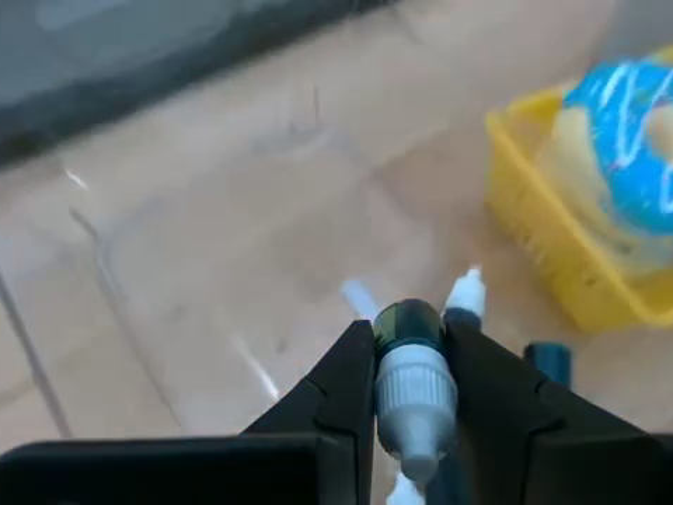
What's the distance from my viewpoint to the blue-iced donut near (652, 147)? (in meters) around 0.175 meters
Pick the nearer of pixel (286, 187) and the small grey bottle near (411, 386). the small grey bottle near (411, 386)
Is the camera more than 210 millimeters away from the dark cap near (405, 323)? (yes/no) no
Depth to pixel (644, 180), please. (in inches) around 6.6 inches
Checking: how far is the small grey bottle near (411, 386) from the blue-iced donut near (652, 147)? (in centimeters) around 16.3 centimeters
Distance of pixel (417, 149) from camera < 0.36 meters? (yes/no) yes
